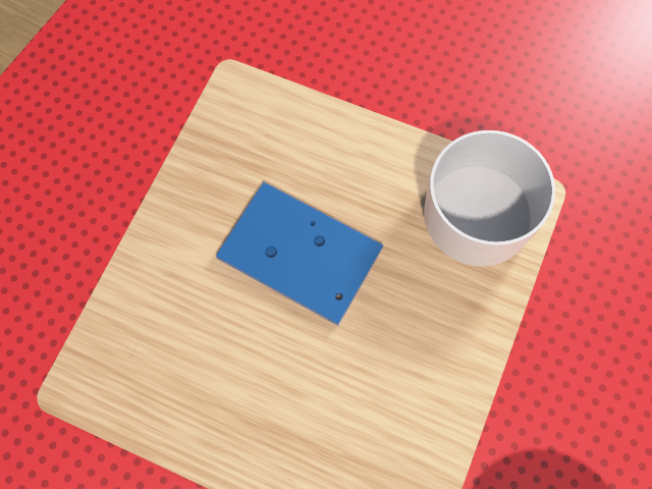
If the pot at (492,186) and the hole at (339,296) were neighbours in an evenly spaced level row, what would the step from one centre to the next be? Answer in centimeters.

15.0

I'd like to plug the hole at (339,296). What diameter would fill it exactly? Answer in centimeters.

0.7

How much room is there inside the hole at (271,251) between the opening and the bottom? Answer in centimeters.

0.6

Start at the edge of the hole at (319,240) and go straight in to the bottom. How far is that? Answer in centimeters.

0.6

